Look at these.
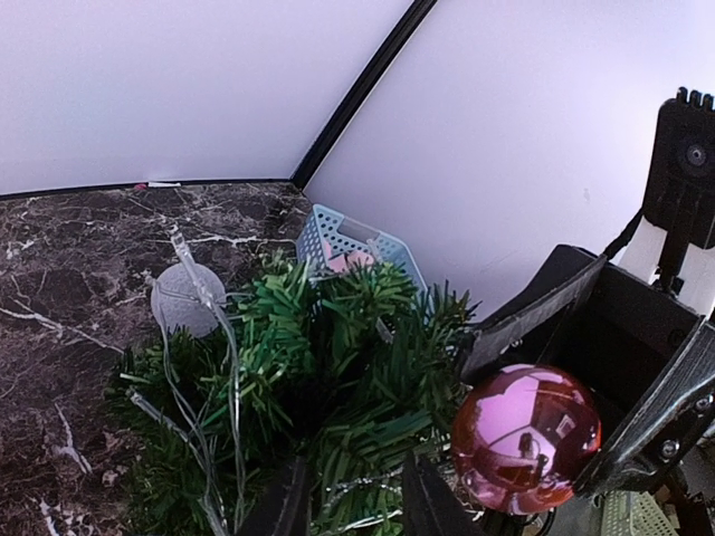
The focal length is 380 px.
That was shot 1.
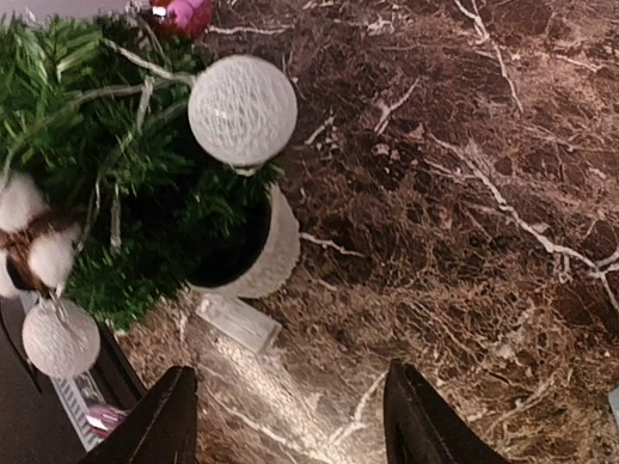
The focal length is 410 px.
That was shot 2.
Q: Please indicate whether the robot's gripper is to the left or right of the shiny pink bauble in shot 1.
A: Left
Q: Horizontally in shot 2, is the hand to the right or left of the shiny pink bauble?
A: Right
